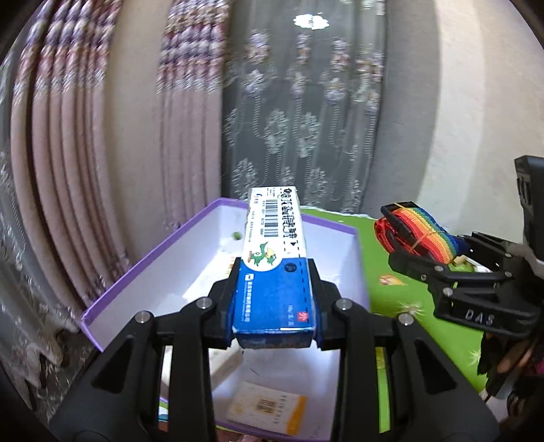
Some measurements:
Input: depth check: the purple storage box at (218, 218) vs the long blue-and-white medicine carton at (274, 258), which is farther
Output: purple storage box
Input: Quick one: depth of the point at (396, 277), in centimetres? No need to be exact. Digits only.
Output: 39
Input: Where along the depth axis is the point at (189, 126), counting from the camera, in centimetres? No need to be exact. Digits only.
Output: 83
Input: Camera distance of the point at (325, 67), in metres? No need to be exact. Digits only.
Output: 0.74
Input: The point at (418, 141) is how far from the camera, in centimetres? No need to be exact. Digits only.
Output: 58
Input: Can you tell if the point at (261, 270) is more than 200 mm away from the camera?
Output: No
